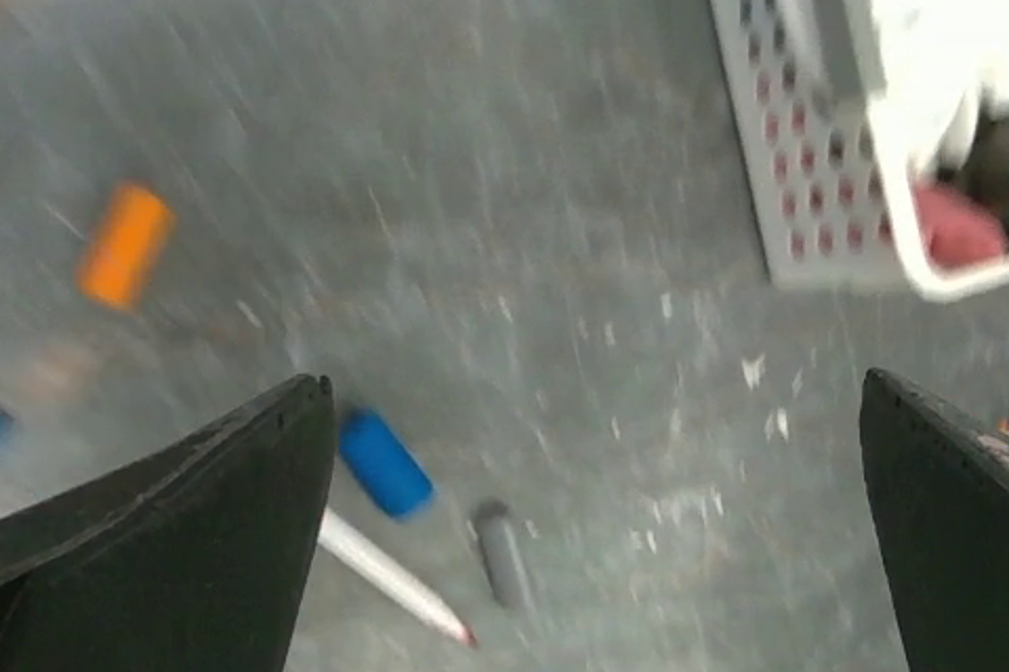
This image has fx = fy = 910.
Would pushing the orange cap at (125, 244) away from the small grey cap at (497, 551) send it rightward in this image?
No
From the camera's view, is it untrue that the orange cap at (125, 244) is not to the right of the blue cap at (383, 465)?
No
